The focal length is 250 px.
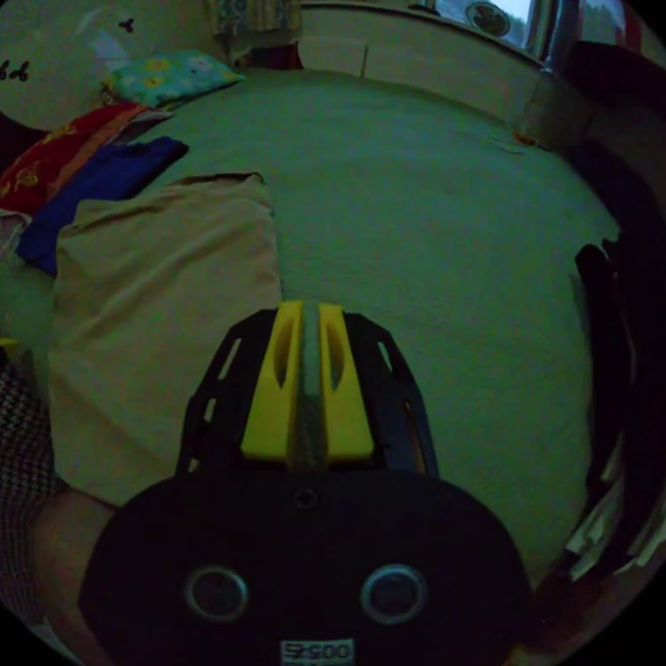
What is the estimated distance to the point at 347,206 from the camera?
1.154ft

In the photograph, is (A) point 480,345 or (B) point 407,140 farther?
(B) point 407,140

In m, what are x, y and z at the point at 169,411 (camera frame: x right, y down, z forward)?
(-0.151, 0.076, 0.192)

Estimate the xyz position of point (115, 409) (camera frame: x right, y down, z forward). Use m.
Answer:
(-0.216, 0.082, 0.181)

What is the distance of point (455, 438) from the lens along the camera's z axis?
22.0 centimetres

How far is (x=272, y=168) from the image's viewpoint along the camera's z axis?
1.283ft

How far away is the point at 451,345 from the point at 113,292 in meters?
0.409

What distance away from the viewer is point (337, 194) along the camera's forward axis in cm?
36.4

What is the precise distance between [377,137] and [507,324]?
54.8 centimetres

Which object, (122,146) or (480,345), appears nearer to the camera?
(480,345)

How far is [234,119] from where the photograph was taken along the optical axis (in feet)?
1.773

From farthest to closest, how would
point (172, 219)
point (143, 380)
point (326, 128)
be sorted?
point (326, 128) → point (172, 219) → point (143, 380)

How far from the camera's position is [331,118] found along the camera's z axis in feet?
1.835

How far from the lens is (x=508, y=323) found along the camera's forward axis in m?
0.282

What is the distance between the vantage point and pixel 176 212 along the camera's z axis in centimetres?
28.4

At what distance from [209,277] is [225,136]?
51.3cm

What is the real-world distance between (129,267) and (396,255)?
1.161ft

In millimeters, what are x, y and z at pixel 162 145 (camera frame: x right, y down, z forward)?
(-389, -427, 374)

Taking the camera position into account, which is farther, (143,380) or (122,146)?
(122,146)

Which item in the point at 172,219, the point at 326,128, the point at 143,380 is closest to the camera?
the point at 143,380

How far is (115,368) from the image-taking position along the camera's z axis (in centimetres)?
19.5

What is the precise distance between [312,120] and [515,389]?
30.97 inches

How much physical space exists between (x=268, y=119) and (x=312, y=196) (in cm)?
46.6
